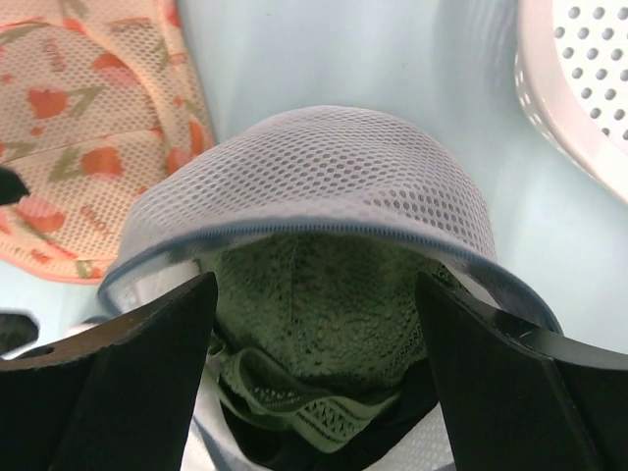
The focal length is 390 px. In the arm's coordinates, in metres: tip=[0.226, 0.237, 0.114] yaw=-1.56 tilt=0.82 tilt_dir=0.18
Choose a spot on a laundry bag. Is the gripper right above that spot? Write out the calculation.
Laundry bag: pixel (314, 167)
Where the gripper would land: (345, 252)
Offset right in the picture ~ 0.004 m
Offset up in the picture ~ 0.042 m
Picture right, in the arm's axes = (cos(yaw), sin(yaw)) = (cos(-1.56), sin(-1.56)) = (0.011, -1.000)
Picture up, in the arm's axes = (-sin(yaw), cos(yaw)) = (1.000, 0.011)
Move = offset right * picture right + offset up * picture up = 0.004 * (0.011, -1.000) + 0.042 * (1.000, 0.011) = (0.042, -0.004) m
Goal = tip + move = (0.226, 0.237) + (0.042, -0.004) = (0.268, 0.233) m
Length of the move = sqrt(0.042**2 + (-0.004)**2) = 0.042 m
Lined up (within 0.02 m)? 0.042 >= 0.02, so no
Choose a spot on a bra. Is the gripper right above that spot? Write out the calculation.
Bra: pixel (324, 305)
Where the gripper would land: (345, 252)
Offset right in the picture ~ 0.002 m
Offset up in the picture ~ -0.012 m
Picture right, in the arm's axes = (cos(yaw), sin(yaw)) = (cos(-1.56), sin(-1.56)) = (0.011, -1.000)
Picture up, in the arm's axes = (-sin(yaw), cos(yaw)) = (1.000, 0.011)
Move = offset right * picture right + offset up * picture up = 0.002 * (0.011, -1.000) + (-0.012) * (1.000, 0.011) = (-0.012, -0.002) m
Goal = tip + move = (0.226, 0.237) + (-0.012, -0.002) = (0.214, 0.235) m
Length of the move = sqrt((-0.012)**2 + (-0.002)**2) = 0.012 m
Lined up (within 0.02 m)? 0.012 < 0.02, so yes
